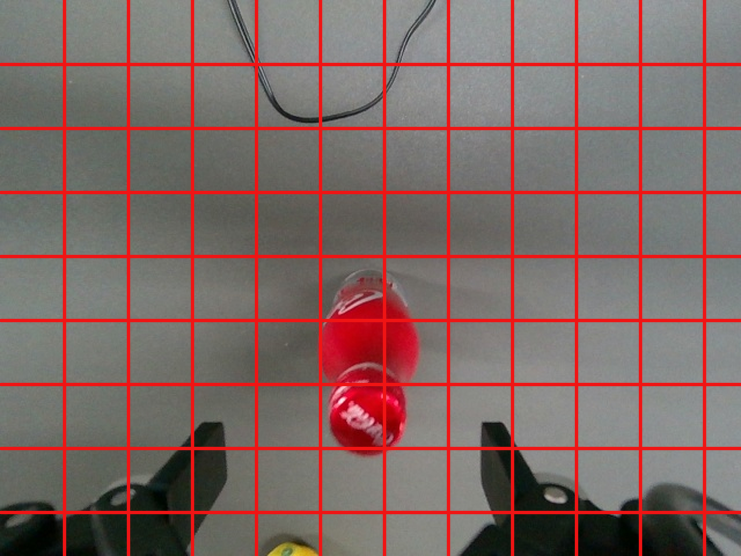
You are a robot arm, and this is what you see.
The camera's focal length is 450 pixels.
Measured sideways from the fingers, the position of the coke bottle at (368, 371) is 7 millimetres right.
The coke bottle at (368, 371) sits 163 millimetres from the camera.
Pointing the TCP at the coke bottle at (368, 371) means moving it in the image up.
